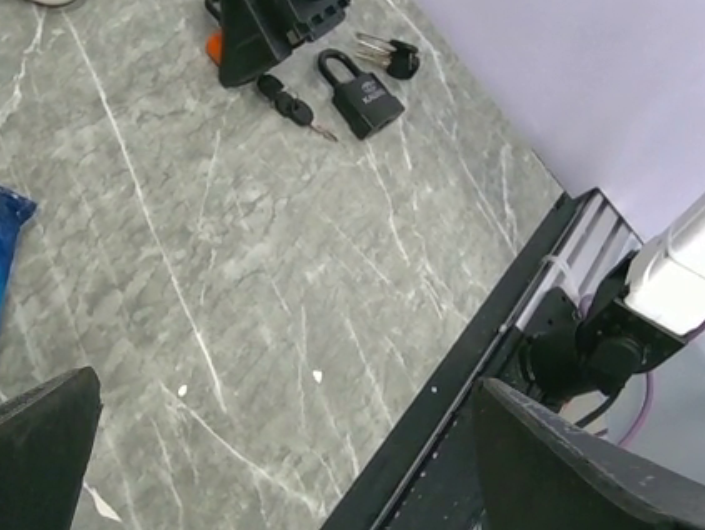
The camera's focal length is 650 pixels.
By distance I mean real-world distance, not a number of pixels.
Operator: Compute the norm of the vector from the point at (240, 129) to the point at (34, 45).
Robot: 161mm or so.
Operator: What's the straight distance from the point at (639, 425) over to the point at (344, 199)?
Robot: Around 388mm, point to point.
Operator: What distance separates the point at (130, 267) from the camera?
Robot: It's roughly 430mm from the lens.
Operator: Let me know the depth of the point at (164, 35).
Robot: 525mm.
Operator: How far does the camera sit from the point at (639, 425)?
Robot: Depth: 674mm.
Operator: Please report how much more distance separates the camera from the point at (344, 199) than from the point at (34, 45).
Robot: About 113mm further away.
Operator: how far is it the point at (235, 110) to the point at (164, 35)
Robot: It's about 81mm.
